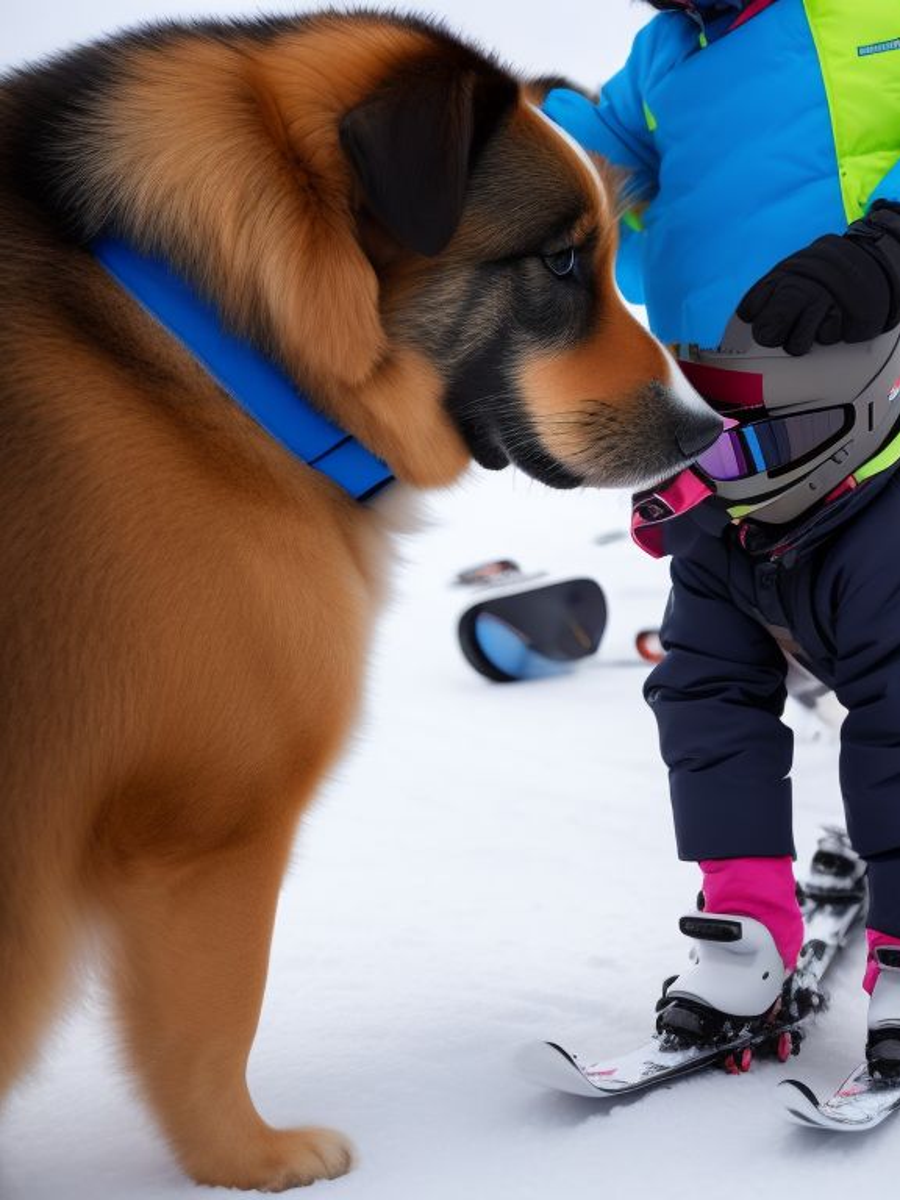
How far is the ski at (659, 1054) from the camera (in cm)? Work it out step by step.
Endpoints: (560, 1092), (862, 862)
Actual size ≈ 38.7 cm
Apparent size = √((862 - 560)² + (1092 - 862)²) = 380 px
Focal length ≈ 1340 px
Depth = focal length · actual size / apparent size = 1340 · 38.7 / 380 = 136.5 cm
